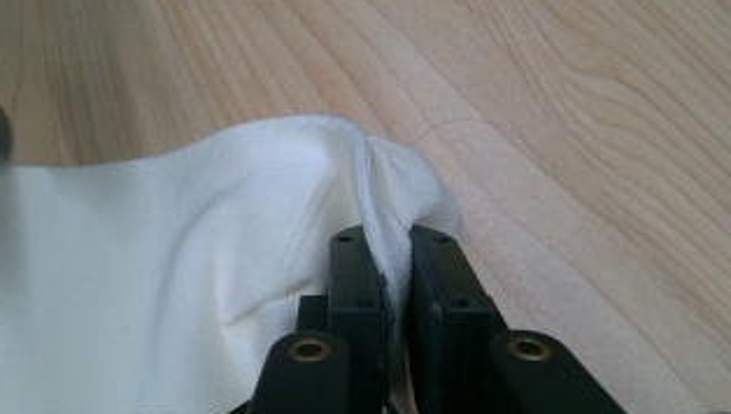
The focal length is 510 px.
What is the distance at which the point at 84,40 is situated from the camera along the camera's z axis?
0.148 m

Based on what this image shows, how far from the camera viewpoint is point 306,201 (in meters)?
0.097

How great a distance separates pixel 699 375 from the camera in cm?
11.0

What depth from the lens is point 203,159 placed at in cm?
11.1

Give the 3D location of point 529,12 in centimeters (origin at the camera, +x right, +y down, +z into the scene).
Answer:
(4.9, -5.8, 15.7)

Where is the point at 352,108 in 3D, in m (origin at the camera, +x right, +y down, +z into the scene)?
(-0.004, -0.027, 0.139)

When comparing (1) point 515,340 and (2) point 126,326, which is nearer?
(1) point 515,340

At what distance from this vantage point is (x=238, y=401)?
0.083 meters

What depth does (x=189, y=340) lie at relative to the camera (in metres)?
0.088

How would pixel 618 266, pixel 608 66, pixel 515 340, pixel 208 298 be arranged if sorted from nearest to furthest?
1. pixel 515 340
2. pixel 208 298
3. pixel 618 266
4. pixel 608 66

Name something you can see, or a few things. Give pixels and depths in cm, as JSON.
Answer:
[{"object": "sock", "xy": [87, 303], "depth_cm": 9.3}]

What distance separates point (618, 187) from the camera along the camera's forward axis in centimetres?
13.1

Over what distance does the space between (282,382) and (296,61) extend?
0.108 metres

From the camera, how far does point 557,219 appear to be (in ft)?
0.413

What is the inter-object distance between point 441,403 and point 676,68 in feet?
0.423

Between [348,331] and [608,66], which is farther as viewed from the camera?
[608,66]

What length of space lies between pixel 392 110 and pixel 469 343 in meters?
0.083

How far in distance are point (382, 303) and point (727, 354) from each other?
8.7 cm
